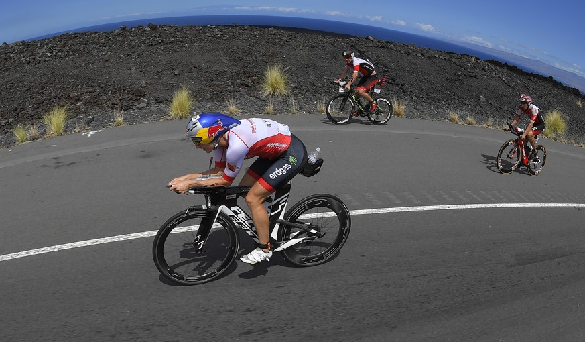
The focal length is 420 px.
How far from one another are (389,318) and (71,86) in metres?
15.5

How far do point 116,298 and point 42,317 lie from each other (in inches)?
25.6

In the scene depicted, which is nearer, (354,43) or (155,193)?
(155,193)

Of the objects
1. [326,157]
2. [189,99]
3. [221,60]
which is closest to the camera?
[326,157]

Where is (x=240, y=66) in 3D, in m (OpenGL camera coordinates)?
(-2.26, 4.51, -18.02)

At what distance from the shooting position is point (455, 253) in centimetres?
560

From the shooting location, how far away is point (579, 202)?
909 cm

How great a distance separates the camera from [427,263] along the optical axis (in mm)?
5270

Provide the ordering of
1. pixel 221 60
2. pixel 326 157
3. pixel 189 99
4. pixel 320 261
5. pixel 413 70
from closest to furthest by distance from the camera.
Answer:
pixel 320 261 → pixel 326 157 → pixel 189 99 → pixel 221 60 → pixel 413 70

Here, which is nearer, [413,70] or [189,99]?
[189,99]

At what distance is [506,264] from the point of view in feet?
17.9

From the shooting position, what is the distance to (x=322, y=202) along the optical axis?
4.72 metres

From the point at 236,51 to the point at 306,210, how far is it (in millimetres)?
16300

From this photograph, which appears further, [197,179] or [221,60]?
[221,60]

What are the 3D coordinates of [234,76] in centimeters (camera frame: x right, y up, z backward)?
(-233, 384, -1688)

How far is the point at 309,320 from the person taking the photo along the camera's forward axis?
4.03 metres

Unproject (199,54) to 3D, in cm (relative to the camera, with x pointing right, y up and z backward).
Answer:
(-424, 529, -1897)

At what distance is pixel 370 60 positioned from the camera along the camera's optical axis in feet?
73.4

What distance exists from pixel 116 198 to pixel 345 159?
15.6ft

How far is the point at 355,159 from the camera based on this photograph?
9.29 m

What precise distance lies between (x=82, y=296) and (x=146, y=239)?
4.28 feet

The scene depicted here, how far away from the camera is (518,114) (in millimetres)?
10844

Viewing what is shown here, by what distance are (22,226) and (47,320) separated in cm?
254
